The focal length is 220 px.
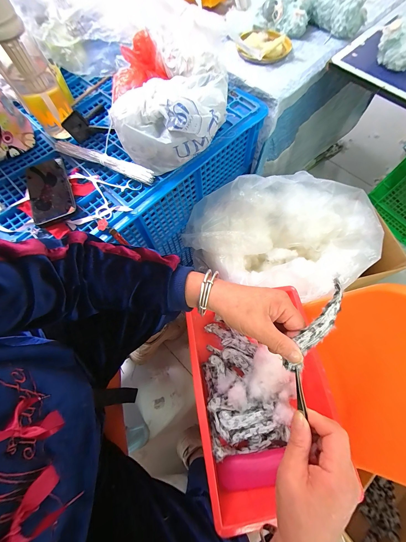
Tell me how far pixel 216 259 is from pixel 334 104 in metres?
0.71

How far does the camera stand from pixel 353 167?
3.656ft

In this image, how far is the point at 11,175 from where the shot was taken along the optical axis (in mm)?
478

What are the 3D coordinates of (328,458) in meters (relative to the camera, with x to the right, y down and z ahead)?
(0.124, 0.185, 0.217)

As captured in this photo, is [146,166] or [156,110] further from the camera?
[146,166]

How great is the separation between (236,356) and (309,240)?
0.39 meters

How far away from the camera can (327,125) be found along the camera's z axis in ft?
2.81

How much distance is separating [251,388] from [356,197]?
1.930ft

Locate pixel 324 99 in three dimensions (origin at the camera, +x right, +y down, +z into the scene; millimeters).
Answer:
(380, -537, 685)

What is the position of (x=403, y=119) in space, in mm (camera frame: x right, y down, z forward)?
(981, -741, 1072)

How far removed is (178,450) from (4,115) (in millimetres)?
944

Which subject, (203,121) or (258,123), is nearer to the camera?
(203,121)

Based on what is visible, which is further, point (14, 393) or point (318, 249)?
point (318, 249)

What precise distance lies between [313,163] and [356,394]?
1.04 m

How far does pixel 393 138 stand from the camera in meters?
1.13

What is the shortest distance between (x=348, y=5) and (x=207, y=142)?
545 mm

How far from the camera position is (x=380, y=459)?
0.36m

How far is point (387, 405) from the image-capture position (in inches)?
14.11

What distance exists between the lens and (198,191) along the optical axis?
558 mm

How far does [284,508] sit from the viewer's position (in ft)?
0.70

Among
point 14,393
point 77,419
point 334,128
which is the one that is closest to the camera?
point 14,393

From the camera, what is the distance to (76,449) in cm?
29.2

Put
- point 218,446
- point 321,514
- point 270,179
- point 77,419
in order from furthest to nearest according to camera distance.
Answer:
1. point 270,179
2. point 218,446
3. point 77,419
4. point 321,514
